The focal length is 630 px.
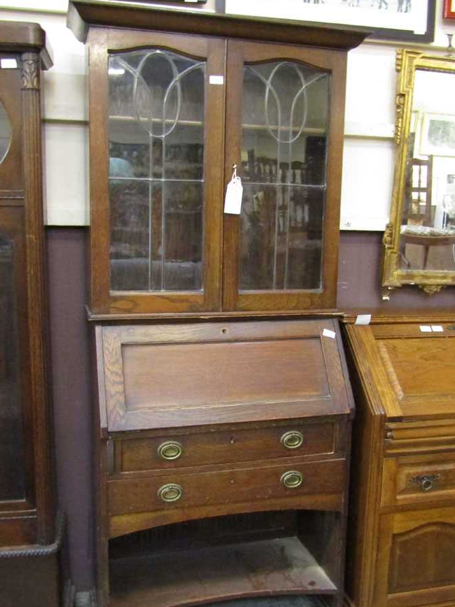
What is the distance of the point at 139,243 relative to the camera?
2024mm

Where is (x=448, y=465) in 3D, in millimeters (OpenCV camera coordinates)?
(756, 554, 2131)

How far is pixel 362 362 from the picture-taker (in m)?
2.14

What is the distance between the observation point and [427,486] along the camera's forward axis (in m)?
2.11

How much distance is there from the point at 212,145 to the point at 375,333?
856 millimetres

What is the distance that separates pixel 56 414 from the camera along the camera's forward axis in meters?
2.35

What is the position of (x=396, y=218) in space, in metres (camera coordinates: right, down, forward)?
(0.68, -0.34, 2.51)

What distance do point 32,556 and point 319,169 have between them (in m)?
1.59

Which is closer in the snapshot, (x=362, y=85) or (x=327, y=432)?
(x=327, y=432)

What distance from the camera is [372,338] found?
7.17 feet

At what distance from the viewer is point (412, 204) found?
8.28 feet

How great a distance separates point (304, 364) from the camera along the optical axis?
2.11 m

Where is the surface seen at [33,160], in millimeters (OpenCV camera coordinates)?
(-586, -431, 1905)

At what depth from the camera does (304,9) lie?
2.37 metres

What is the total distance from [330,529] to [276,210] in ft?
3.80

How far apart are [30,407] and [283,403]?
2.68 ft

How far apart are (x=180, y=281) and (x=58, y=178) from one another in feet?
2.03

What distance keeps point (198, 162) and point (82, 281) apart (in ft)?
2.13

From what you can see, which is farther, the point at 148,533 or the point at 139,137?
the point at 148,533

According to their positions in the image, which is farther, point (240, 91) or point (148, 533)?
point (148, 533)

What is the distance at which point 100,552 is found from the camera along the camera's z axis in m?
1.99
